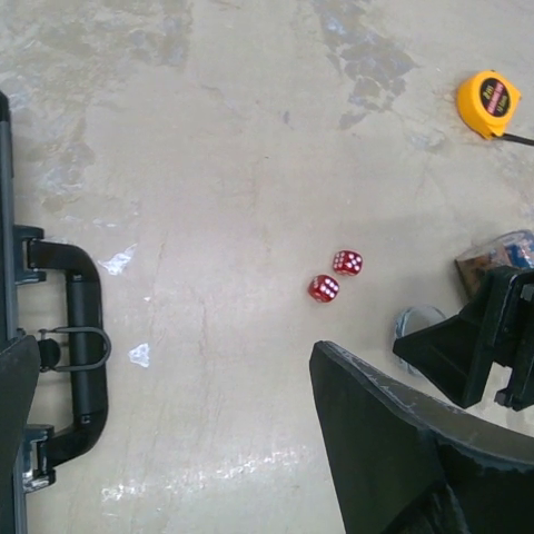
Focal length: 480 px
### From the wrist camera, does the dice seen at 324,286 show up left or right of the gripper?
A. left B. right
B. right

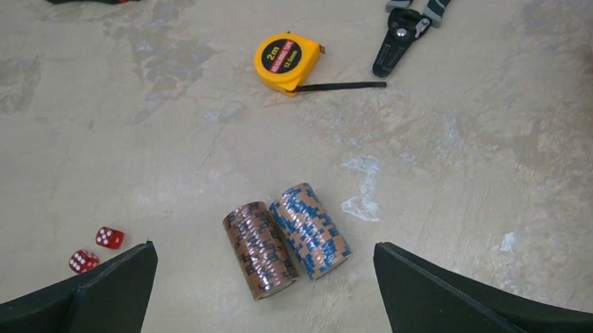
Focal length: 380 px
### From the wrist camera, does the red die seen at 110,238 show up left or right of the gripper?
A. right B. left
B. left

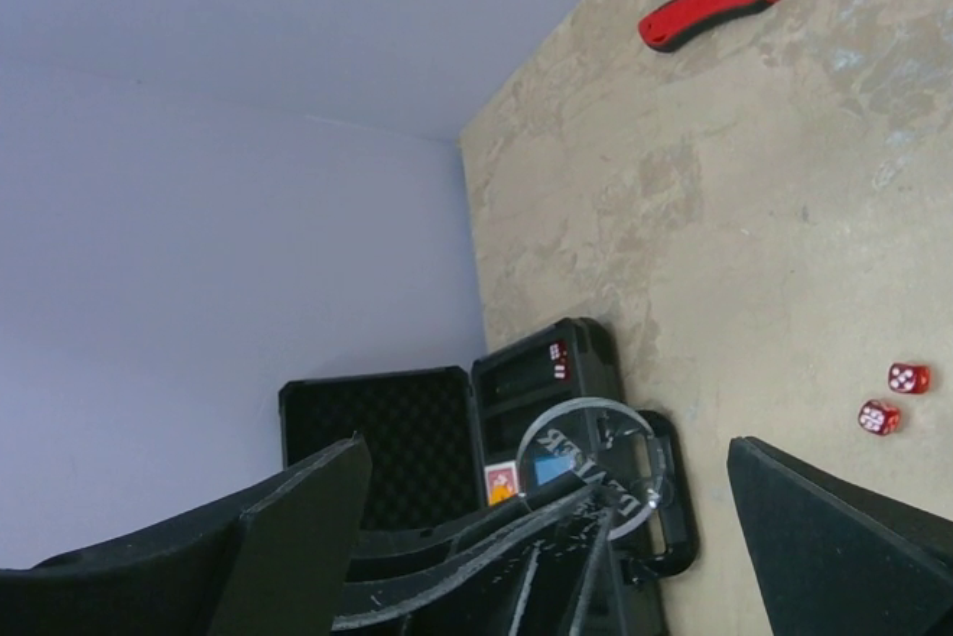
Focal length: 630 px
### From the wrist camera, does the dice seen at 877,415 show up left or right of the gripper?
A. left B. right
B. right

